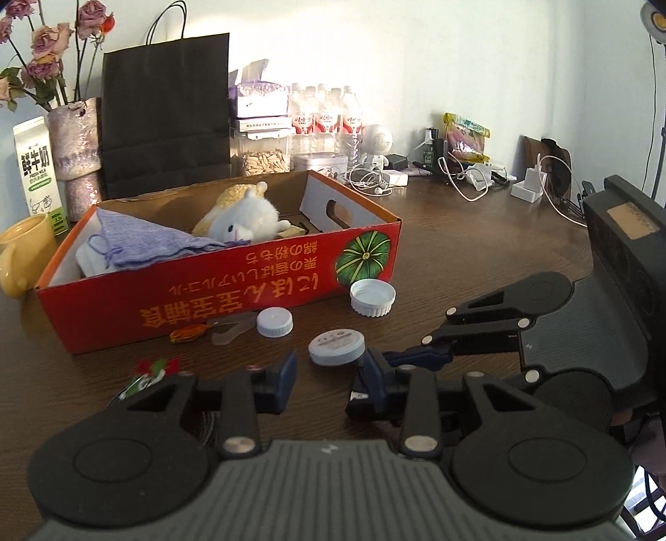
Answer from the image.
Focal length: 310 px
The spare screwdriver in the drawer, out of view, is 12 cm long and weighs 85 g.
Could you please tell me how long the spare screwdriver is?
The spare screwdriver is 12 cm long.

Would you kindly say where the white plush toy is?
In the open red box

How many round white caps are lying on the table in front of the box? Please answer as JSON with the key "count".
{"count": 3}

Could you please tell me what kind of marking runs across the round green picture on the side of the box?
Radiating lines

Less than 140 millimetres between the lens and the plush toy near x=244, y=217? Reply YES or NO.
NO

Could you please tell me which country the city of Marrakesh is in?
Morocco

